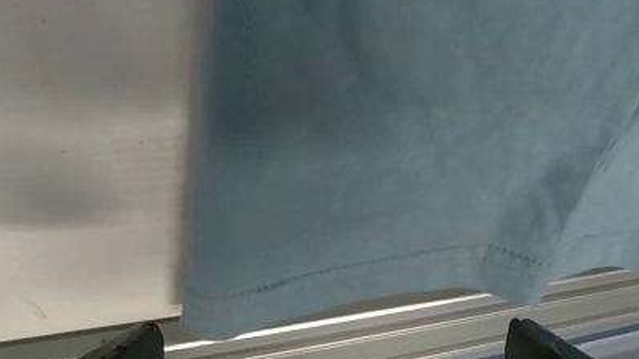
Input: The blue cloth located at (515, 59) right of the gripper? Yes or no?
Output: yes
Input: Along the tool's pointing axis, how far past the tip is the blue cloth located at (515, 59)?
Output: about 5.5 centimeters
